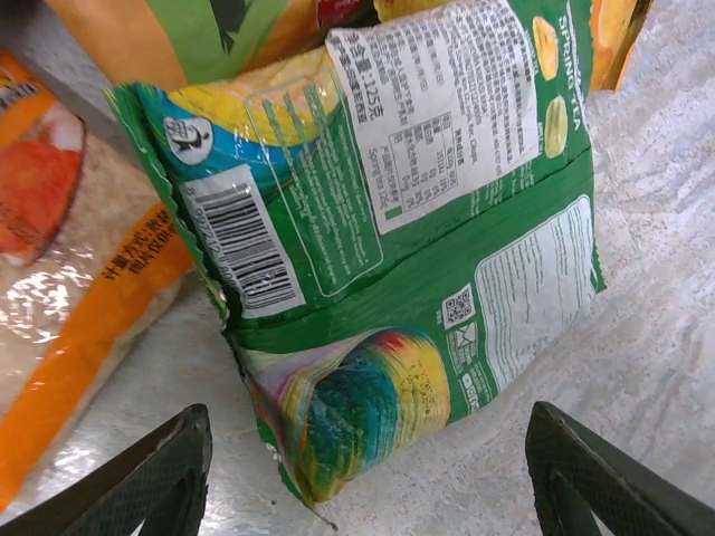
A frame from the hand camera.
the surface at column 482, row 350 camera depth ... 14.7cm.
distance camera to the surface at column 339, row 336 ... 11.3cm.
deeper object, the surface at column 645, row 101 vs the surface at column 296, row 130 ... The surface at column 645, row 101.
